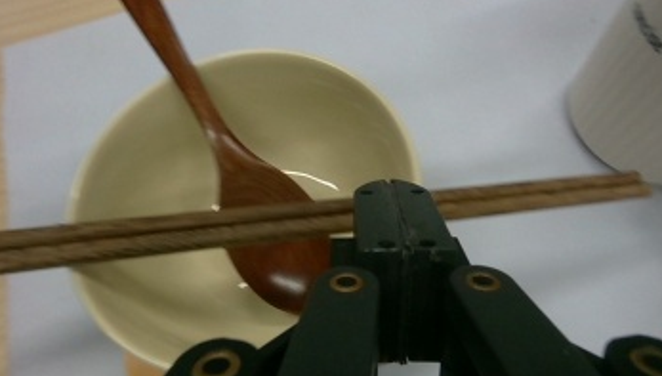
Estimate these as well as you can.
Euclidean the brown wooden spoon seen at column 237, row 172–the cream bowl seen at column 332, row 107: 0.048 m.
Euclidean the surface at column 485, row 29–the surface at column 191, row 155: 0.193 m.
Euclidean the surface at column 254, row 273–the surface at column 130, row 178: 0.062 m.
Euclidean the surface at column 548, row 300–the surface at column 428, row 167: 0.086 m.
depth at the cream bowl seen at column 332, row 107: 0.176 m.
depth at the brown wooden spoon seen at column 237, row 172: 0.169 m.
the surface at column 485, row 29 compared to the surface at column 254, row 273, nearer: The surface at column 254, row 273.
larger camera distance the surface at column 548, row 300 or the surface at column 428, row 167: The surface at column 428, row 167.
